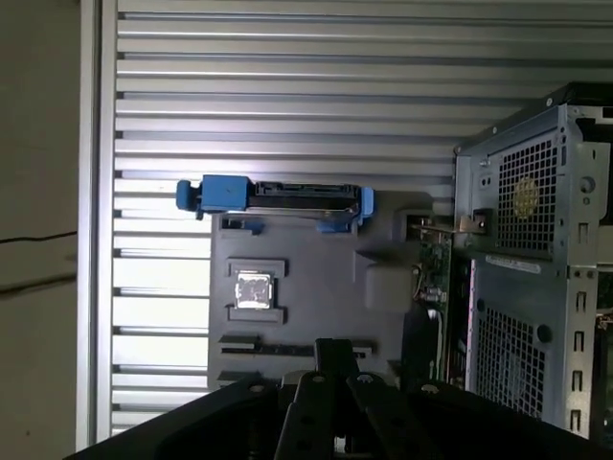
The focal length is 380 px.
Need to know if the metal bracket at 471,224 is further from the camera than the point at 133,178. no
how far the point at 24,257 from the metal bracket at 471,224
(Unit: mm) Answer in a sentence. Taking depth into account, the point at 24,257 and the metal bracket at 471,224 are 1342 mm apart.
Please identify which of the point at 275,197 and the point at 205,78 is nearest the camera. Answer in a sentence. Of the point at 275,197 and the point at 205,78, the shallower in depth is the point at 275,197.
Distance of the point at 214,152 from the lens, in mm? Answer in a sentence. The range from the camera to the point at 214,152 is 377 mm.
How far is the point at 419,98 from the point at 214,152, in mm? Answer in a sentence. Going straight from the point at 419,98 to the point at 214,152 covers 211 mm.
